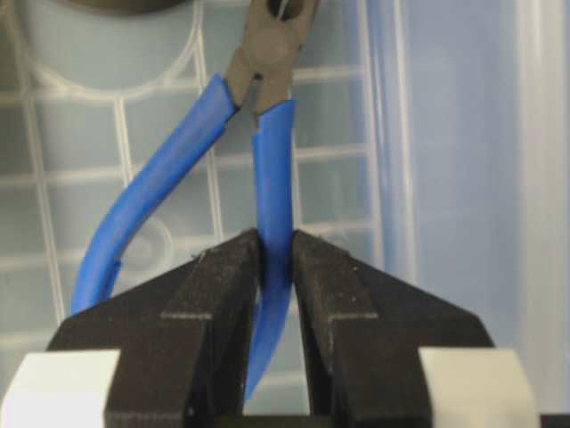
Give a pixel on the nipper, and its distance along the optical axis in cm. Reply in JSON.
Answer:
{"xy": [272, 160], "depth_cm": 13.4}

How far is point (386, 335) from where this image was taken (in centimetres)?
8.3

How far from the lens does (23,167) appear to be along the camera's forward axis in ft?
0.564

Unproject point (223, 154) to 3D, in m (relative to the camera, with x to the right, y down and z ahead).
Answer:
(-0.018, -0.021, 0.180)

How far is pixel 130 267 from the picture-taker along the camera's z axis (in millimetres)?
180

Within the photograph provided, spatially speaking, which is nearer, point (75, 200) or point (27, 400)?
point (27, 400)

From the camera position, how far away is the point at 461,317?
0.088 meters

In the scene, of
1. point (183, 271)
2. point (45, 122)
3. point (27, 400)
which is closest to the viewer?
point (27, 400)

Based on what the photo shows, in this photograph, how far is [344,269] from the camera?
0.374ft

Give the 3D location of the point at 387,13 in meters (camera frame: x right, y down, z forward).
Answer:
(0.033, -0.065, 0.179)

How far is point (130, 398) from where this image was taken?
77mm

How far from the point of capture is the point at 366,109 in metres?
0.183

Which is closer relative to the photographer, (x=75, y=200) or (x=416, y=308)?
(x=416, y=308)

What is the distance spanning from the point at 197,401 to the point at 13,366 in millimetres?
121

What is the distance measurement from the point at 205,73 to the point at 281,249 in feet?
0.217

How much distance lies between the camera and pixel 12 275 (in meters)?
0.176

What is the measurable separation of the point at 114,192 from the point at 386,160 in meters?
0.086

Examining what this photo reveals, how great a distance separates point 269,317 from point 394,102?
3.23 inches
